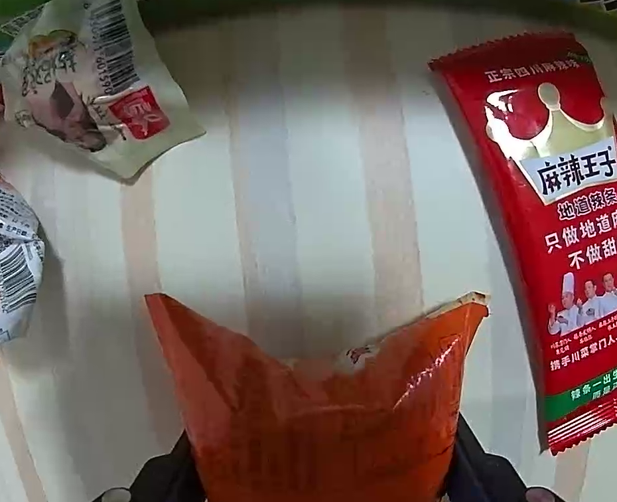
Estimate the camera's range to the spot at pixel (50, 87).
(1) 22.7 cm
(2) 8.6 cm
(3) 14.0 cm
3
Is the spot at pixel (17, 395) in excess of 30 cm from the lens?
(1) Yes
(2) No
2
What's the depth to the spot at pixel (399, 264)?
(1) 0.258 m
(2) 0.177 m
2
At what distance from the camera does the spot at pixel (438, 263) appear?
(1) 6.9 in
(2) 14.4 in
1
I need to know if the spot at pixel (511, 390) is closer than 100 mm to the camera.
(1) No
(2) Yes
1
